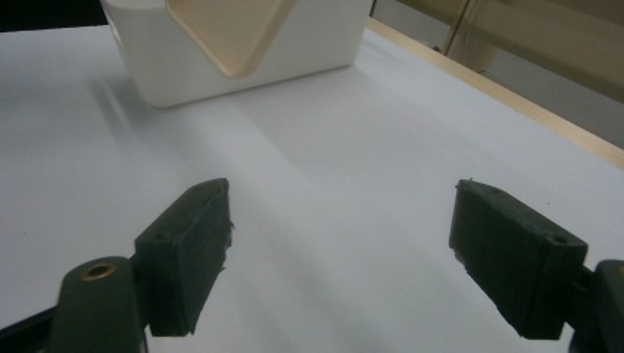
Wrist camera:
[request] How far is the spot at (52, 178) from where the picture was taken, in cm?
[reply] Approx. 23.2 centimetres
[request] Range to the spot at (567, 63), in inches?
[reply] Approx. 51.3 inches
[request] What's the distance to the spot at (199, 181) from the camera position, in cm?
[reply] Approx. 24.8 centimetres
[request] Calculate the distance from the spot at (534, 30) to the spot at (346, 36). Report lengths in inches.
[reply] Approx. 55.6 inches
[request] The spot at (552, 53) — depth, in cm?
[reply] Approx. 133.0 centimetres
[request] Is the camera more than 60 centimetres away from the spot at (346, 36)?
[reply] No
